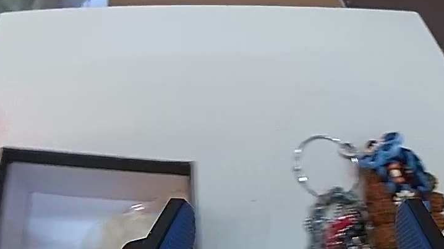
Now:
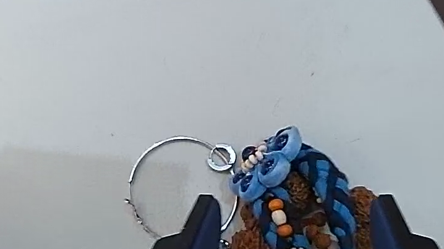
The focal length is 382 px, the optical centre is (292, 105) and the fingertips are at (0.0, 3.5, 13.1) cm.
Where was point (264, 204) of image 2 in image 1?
[385, 167]
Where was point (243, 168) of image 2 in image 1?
[367, 152]
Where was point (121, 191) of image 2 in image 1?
[283, 165]
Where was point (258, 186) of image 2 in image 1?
[383, 158]
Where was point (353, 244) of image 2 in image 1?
[427, 197]
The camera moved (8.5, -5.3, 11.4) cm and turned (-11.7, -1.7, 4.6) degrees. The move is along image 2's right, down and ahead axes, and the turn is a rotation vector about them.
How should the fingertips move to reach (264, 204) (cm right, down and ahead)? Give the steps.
Match in image 1: (385, 167)
Lens distortion: small
Corrected for the turn = (385, 167) rotated by (11.7, 1.7, -4.6) degrees = (398, 81)
Disparity in x = 398 - 264 = 134 px
Pixels from centre = 398 - 292 = 106 px
Depth = (focal length * move right - pixels from centre * move ahead) / disparity = (382 * 8.5 - 106 * 11.4) / 134 = (3247 - 1208.4) / 134 = 2038.6 / 134 = 15.2 cm
Right of the camera: about -1.2 cm
Down from the camera: about 4.1 cm
From the fingertips = (right, down, depth) - fingertips = (-1.2, 4.1, 15.2) - (0.0, 3.5, 13.1) = (-1.2, 0.6, 2.1) cm
Between the fingers? no
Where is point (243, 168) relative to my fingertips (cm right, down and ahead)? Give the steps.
Match in image 1: (367, 152)
Lens distortion: small
Corrected for the turn = (367, 152) rotated by (11.7, 1.7, -4.6) degrees = (379, 67)
Disparity in x = 379 - 243 = 136 px
Pixels from centre = 379 - 292 = 87 px
Depth = (focal length * move right - pixels from centre * move ahead) / disparity = (382 * 8.5 - 87 * 11.4) / 136 = (3247 - 991.8) / 136 = 2255.2 / 136 = 16.6 cm
Right of the camera = (x - centre x) * depth / focal length = (243 - 292) * 16.6 / 382 = -2.1 cm
Down from the camera = (y - centre y) * depth / focal length = (168 - 105) * 16.6 / 382 = 2.7 cm
From the fingertips = (right, down, depth) - fingertips = (-2.1, 2.7, 16.6) - (0.0, 3.5, 13.1) = (-2.1, -0.8, 3.5) cm
Between the fingers? no
